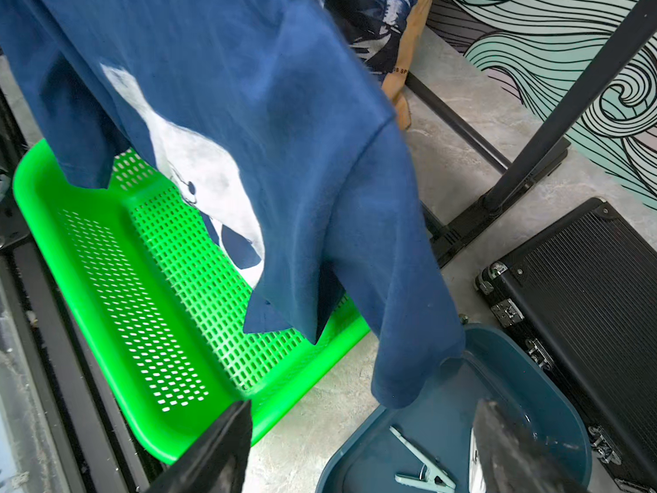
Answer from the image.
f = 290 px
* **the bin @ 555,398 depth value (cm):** 26.2
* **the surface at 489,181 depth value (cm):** 44.2
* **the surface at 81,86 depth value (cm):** 29.9
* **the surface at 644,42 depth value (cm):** 18.3
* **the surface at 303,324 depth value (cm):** 19.7
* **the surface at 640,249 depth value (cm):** 32.1
